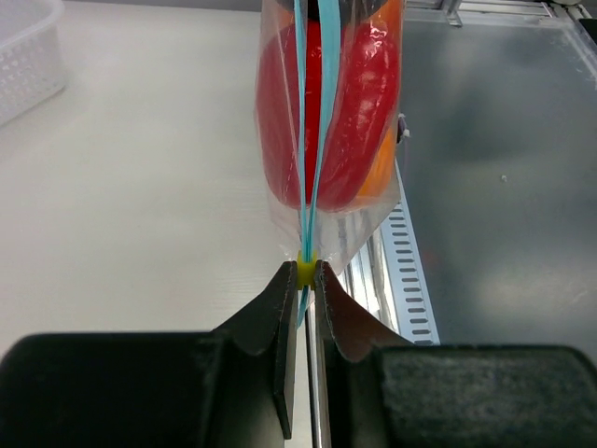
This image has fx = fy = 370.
Input: Depth of the spot at pixel 243,246 from the viewer? Roughly is fine. Don't use digits.
Output: thirty-nine centimetres
Input: Depth of the spot at pixel 121,180 from the viewer? Roughly is fine. Don't use digits.
Output: forty-one centimetres
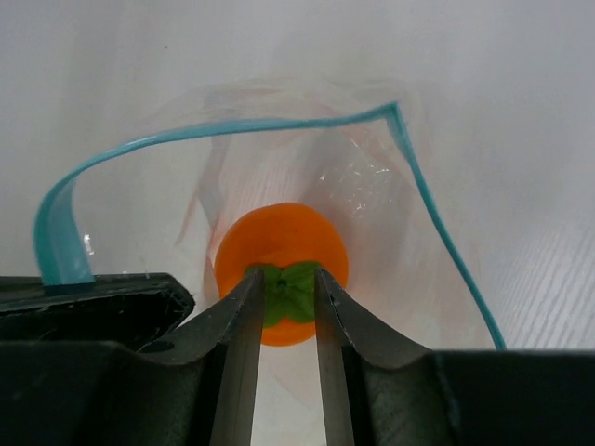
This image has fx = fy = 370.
Input: Depth of the spot at pixel 124,304 from the viewer? Roughly is fine. Don't use digits.
Output: eleven centimetres
Input: Depth of the spot at pixel 339,249 from the viewer? Roughly is fine. Don't use digits.
Output: twenty centimetres
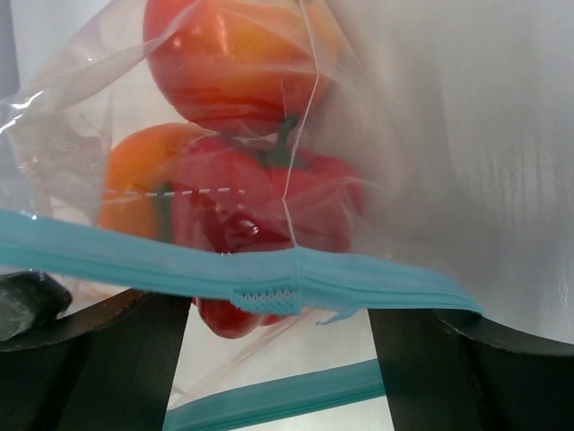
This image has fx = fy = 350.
Input: Depth of the spot at pixel 517,309 from the viewer? Roughly is fine. Don't use digits.
Output: twelve centimetres
Input: Depth of the spot at pixel 550,162 from the viewer? Roughly is fine. Don't use digits.
Output: eleven centimetres
